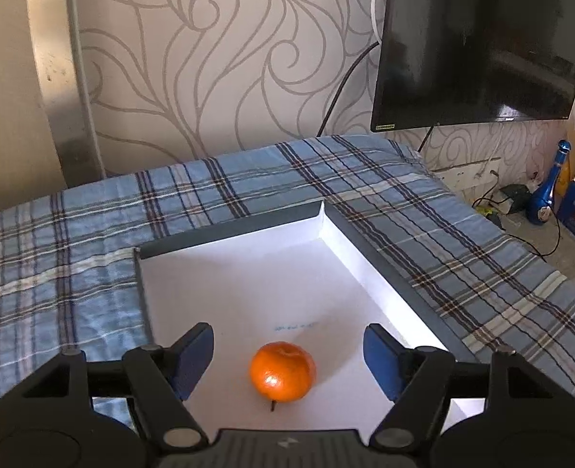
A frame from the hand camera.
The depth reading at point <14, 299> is 262 millimetres.
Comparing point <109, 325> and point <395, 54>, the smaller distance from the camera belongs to point <109, 325>.
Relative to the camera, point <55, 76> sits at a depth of 346 millimetres.
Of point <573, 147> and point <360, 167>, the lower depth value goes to point <360, 167>.
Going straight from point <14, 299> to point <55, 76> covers 271 millimetres.
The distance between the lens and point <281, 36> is 510 millimetres.
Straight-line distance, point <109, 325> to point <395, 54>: 549 millimetres.
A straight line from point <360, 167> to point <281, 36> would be 258 millimetres long.
